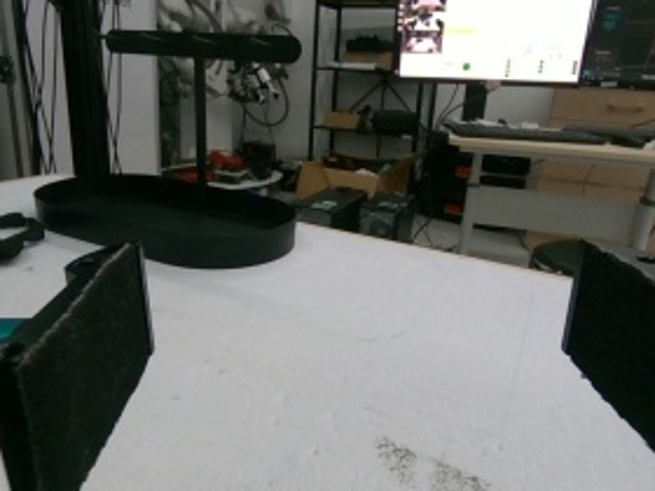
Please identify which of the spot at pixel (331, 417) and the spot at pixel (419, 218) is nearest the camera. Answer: The spot at pixel (331, 417), I think.
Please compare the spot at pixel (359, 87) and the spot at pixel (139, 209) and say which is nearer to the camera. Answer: The spot at pixel (139, 209), I think.
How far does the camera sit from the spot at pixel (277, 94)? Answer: Around 3.18 meters.
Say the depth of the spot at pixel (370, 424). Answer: 0.25 meters.
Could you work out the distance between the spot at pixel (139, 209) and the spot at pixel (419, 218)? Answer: It's about 2.52 meters.
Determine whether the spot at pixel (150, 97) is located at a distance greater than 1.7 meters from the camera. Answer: Yep
